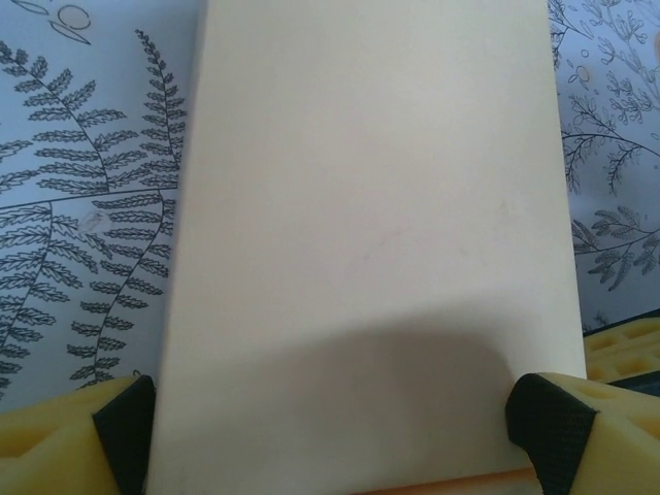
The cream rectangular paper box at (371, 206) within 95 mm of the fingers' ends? yes
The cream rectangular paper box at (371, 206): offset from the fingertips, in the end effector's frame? right by 8 mm, then up by 37 mm, then forward by 25 mm
